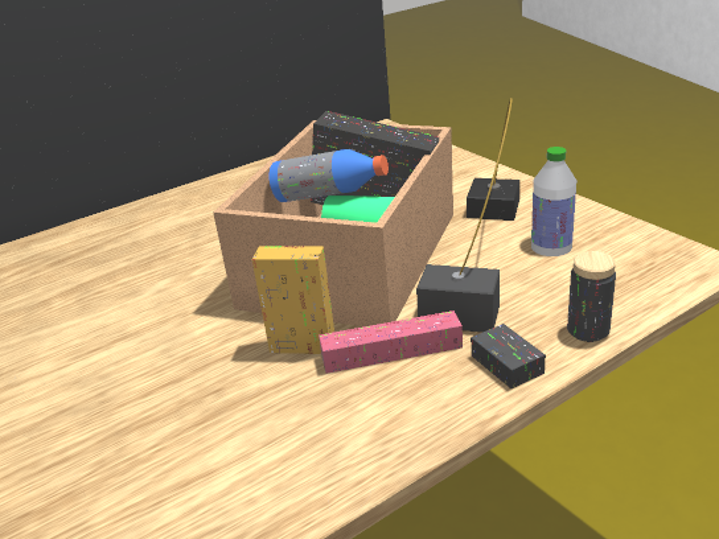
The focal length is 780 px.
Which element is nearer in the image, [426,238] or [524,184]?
[426,238]

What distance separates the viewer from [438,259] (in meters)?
1.310

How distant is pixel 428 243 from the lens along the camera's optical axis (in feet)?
4.263

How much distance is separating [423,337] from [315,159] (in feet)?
1.120

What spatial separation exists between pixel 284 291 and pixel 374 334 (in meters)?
0.136

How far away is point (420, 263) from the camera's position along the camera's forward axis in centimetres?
126.5

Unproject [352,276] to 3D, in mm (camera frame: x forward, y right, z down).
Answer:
(1119, -10, 11)

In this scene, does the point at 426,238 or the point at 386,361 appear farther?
the point at 426,238

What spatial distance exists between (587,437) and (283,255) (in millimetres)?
1327

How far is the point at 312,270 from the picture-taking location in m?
1.037

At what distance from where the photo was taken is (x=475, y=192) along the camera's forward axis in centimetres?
142.1

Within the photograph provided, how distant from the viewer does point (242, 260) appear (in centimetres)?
117.5

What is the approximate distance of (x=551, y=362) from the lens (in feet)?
3.423

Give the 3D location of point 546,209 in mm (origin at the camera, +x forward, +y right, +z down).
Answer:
(1246, 302, -97)

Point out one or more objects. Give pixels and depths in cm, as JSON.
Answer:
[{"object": "box", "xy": [294, 297], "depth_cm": 106.5}, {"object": "jar", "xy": [591, 296], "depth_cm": 103.0}, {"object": "bottle", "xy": [324, 175], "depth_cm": 120.2}]

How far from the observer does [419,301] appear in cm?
112.0

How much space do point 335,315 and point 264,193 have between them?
0.243 meters
